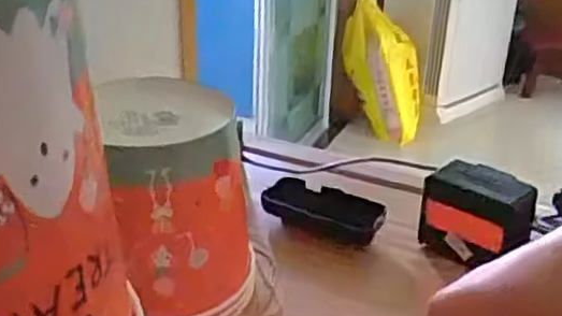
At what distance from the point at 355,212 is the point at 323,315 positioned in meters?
0.127

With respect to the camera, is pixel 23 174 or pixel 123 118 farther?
pixel 123 118

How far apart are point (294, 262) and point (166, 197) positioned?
0.174 meters

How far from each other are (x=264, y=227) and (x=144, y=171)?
0.207 meters

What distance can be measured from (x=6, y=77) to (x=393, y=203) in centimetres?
54.4

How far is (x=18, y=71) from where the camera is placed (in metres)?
0.152

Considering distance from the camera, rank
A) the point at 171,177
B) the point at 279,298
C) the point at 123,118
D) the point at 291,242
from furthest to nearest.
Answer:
1. the point at 291,242
2. the point at 279,298
3. the point at 123,118
4. the point at 171,177

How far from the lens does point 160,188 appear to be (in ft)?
1.452

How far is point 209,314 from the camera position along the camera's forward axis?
1.626ft

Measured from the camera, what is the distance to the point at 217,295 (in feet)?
1.625

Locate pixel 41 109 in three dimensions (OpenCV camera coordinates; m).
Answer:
(-0.058, -0.012, 0.162)

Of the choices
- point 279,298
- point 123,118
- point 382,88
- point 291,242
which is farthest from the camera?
point 382,88

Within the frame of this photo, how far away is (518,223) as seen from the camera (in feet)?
1.840

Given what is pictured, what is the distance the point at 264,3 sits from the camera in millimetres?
2517

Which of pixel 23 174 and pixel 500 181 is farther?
pixel 500 181

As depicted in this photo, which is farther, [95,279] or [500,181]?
[500,181]

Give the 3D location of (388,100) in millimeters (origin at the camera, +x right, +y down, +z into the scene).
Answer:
(390, -211, 2589)

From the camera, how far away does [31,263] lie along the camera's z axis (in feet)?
0.541

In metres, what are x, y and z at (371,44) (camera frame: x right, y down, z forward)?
(0.319, -0.406, 2.514)

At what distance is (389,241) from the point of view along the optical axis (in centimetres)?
62.2

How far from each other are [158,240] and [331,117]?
2.134 m

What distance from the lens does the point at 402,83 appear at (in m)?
2.574

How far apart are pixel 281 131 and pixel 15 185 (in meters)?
2.472
